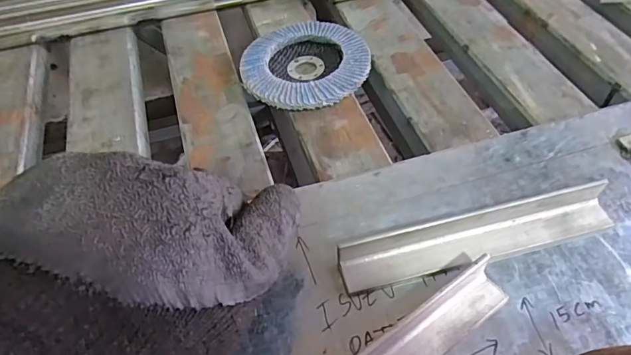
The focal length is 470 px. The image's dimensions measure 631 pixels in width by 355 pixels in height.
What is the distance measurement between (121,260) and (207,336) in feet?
0.131

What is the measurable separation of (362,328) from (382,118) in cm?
15.2

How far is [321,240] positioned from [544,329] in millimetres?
117

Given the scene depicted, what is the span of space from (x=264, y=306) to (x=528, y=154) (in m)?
0.186

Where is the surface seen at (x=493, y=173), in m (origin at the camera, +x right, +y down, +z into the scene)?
(0.108, -0.003, 0.283)

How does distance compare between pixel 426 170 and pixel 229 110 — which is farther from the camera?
pixel 229 110

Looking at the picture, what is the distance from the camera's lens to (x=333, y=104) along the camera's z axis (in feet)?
1.071

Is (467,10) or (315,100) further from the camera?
(467,10)

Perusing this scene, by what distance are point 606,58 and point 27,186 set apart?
1.259 feet

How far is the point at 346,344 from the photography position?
220 millimetres

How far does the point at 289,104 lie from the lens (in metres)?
0.325

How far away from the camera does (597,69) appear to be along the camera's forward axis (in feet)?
1.142

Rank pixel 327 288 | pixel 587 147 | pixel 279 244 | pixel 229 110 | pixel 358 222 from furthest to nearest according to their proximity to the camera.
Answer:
1. pixel 229 110
2. pixel 587 147
3. pixel 358 222
4. pixel 327 288
5. pixel 279 244

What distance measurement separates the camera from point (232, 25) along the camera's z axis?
0.404 metres

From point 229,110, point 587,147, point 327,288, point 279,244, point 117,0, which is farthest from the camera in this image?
point 117,0

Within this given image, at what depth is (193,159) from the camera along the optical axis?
0.302 m

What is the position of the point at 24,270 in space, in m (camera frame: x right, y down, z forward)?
(-0.090, 0.029, 0.145)

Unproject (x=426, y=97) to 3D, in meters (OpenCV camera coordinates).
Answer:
(0.079, -0.057, 0.334)

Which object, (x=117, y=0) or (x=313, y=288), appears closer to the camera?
(x=313, y=288)

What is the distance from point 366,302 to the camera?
0.234 meters

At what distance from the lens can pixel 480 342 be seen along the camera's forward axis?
0.717ft

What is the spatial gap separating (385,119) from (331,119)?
0.037 m

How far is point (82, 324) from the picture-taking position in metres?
0.142
